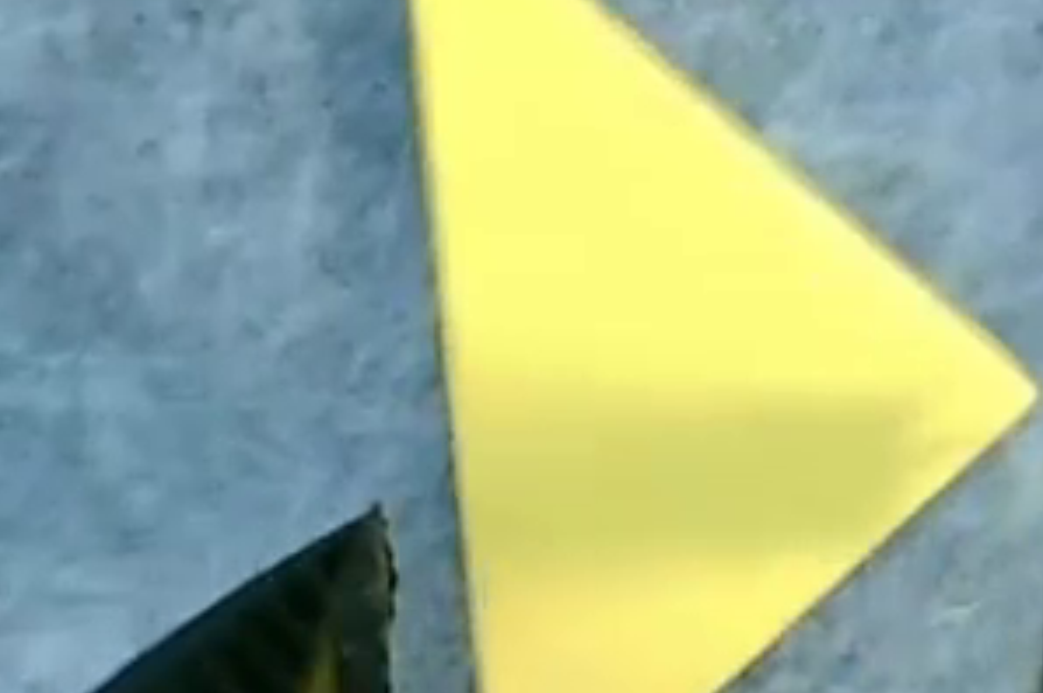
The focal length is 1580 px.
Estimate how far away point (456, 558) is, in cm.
14.1
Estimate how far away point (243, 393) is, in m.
0.131
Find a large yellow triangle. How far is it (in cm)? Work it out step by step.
Pixel: (712, 390)
Opposite edges: (444, 362), (949, 311)
Span in the image = √((949 − 444)² + (362 − 311)²) = 508 px
Physical span ≈ 4.1 cm
Distance = focal length × physical span / span in the image = 1580 × 4.1 / 508 = 12.8 cm
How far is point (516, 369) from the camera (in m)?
0.126
